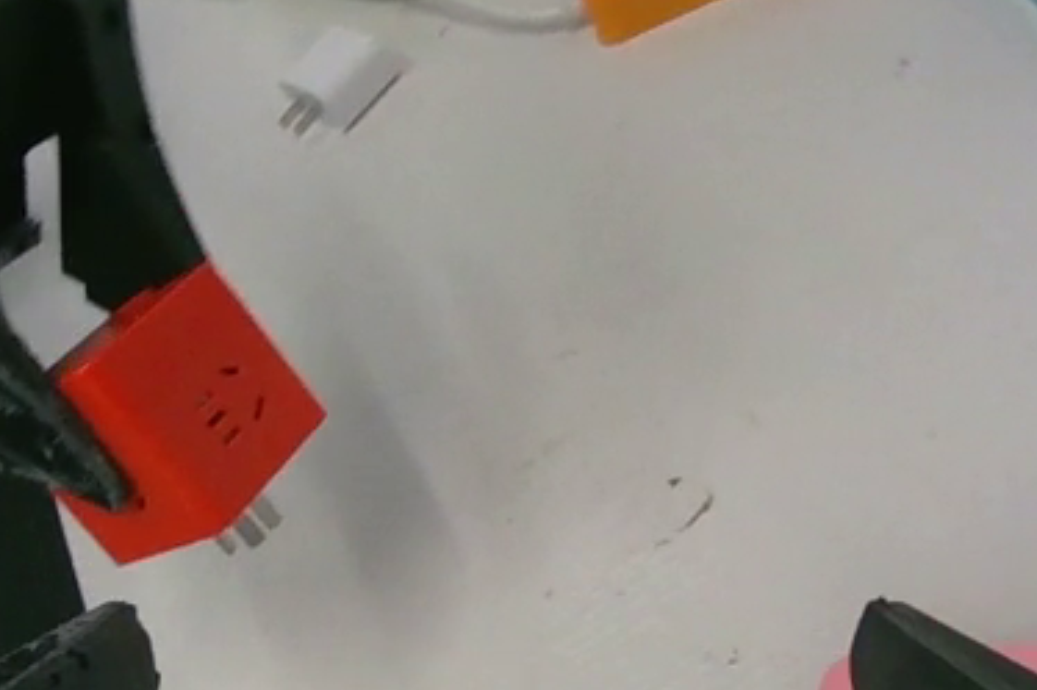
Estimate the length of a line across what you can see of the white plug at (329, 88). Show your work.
Actual size ≈ 6.5 cm
Edge pixels: (290, 131), (375, 39)
Size in the image = sqrt((375 - 290)^2 + (131 - 39)^2) = 125 px
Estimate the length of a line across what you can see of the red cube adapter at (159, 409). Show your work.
Actual size ≈ 6.3 cm
Edge pixels: (95, 332), (245, 513)
Size in the image = sqrt((245 - 95)^2 + (513 - 332)^2) = 235 px
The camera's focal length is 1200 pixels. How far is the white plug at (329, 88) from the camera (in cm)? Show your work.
Depth = focal length * actual size / size in the image = 1200 * 6.5 / 125 = 62.4 cm
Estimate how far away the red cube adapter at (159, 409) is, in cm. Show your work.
Depth = focal length * actual size / size in the image = 1200 * 6.3 / 235 = 32.2 cm
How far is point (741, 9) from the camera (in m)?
0.539
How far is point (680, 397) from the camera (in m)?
0.449
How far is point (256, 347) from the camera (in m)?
0.353
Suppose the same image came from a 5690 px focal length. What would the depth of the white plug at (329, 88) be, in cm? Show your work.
Depth = focal length * actual size / size in the image = 5690 * 6.5 / 125 = 295.9 cm
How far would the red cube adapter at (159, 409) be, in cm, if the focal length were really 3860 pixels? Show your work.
Depth = focal length * actual size / size in the image = 3860 * 6.3 / 235 = 103.5 cm
